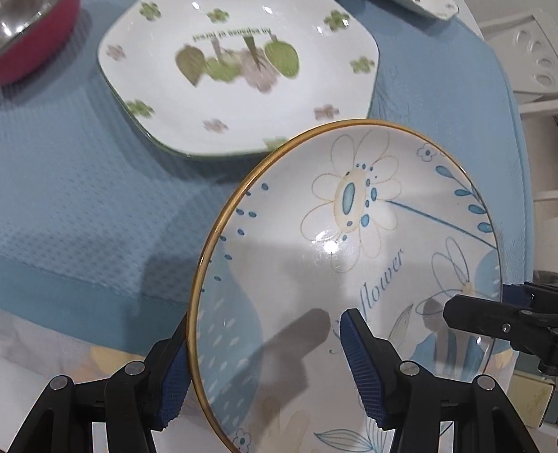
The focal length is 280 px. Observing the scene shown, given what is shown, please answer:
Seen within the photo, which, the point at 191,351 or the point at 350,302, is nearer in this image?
the point at 191,351

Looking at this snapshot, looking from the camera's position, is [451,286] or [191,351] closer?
[191,351]

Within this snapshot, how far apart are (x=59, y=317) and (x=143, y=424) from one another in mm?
128

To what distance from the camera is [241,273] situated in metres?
0.113

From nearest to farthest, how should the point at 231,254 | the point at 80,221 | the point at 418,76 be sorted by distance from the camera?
the point at 231,254 → the point at 80,221 → the point at 418,76

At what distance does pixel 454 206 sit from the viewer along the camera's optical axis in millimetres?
151

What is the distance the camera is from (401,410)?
0.059m

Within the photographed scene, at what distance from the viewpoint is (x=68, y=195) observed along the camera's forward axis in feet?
0.471

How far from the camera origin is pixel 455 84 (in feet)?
0.845

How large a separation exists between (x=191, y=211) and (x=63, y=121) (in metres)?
0.125

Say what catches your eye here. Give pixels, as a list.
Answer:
- blue-clothed table [28, 194]

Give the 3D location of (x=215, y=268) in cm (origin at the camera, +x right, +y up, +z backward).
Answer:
(-2.4, -1.6, -10.3)

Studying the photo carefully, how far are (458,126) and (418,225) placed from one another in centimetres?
18.5

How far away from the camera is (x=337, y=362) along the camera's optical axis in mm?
136

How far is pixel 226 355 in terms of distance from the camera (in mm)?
105

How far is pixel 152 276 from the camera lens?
150 millimetres

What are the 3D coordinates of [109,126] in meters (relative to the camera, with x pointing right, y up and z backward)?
(-0.114, 0.070, -0.153)

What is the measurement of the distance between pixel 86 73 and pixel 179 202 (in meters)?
0.139
